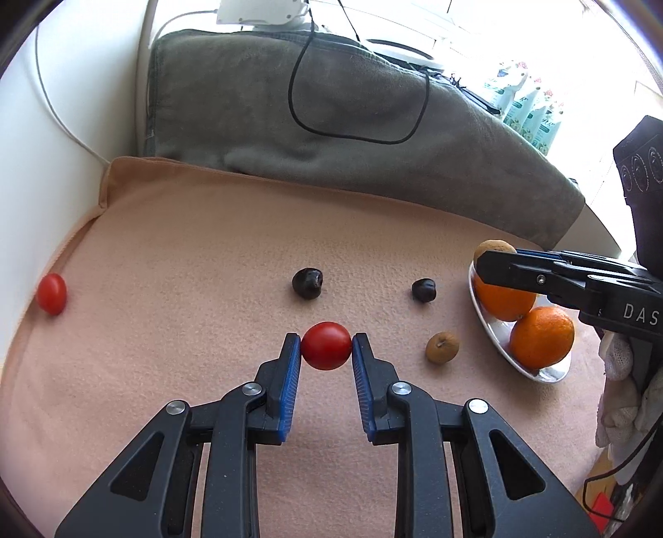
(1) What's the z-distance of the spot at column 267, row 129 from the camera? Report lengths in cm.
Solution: 25.7 centimetres
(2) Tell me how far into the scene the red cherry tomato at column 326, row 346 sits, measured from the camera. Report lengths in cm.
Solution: 11.1 centimetres
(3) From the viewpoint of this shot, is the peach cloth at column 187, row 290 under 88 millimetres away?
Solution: nope
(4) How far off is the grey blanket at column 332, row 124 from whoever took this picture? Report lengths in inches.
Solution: 9.9 inches
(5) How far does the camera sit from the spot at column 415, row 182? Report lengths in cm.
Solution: 30.0 centimetres
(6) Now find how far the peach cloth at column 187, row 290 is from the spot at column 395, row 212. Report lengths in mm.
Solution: 268 millimetres
